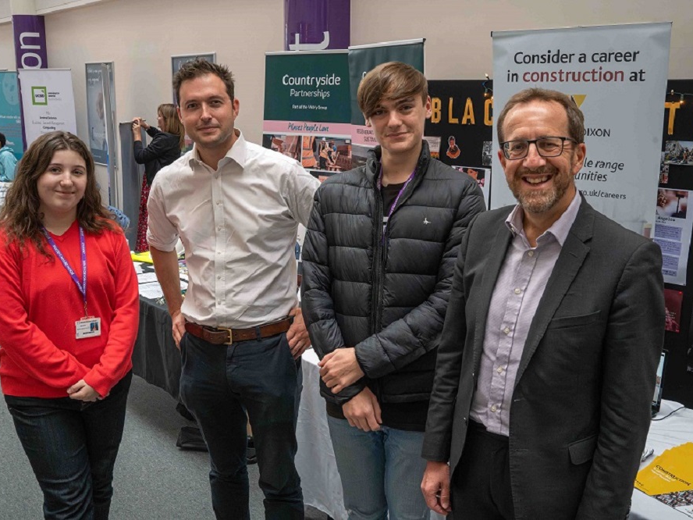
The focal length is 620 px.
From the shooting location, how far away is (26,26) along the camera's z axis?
27.9 feet

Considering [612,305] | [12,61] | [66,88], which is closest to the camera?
[612,305]

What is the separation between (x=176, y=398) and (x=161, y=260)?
129 cm

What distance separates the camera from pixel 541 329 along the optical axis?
113 cm

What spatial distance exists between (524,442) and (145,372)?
2529mm

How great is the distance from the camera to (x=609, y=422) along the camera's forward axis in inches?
44.3

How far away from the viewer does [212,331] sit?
189cm

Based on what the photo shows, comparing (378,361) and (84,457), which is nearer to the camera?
(378,361)

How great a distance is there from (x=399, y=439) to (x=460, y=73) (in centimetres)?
269

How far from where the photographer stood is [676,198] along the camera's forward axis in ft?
8.22

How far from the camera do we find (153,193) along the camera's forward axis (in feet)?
6.59

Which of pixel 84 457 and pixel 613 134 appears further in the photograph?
pixel 613 134

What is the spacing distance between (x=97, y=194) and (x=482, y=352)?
51.3 inches

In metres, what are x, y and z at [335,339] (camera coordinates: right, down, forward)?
(-0.03, 0.20, 1.54)

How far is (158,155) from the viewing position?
5104 mm

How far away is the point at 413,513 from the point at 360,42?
3.49 meters

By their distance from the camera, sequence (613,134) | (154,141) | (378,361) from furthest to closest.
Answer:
(154,141) > (613,134) > (378,361)

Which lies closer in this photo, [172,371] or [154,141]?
[172,371]

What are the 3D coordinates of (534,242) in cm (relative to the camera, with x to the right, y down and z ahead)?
(37, -3, 122)

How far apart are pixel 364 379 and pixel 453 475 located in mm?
312

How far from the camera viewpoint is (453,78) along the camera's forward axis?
3721mm

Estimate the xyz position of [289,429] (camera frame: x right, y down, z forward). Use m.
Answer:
(-0.18, 0.52, 1.89)

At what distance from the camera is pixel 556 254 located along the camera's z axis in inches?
46.5
